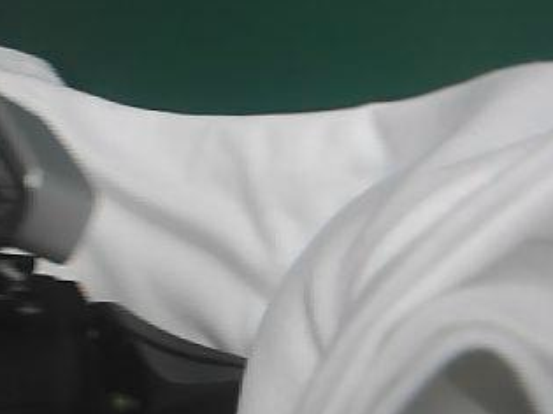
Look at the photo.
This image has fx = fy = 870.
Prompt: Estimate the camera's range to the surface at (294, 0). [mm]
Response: I'd estimate 409mm.

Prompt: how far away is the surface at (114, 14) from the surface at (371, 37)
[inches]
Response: It's about 6.6in.

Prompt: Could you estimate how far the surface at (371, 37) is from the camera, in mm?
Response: 375mm or so.

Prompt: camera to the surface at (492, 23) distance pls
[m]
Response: The surface at (492, 23) sits about 0.340m away.

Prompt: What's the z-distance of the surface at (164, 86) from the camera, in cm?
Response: The depth is 44.4cm.

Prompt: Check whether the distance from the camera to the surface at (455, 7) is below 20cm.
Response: no

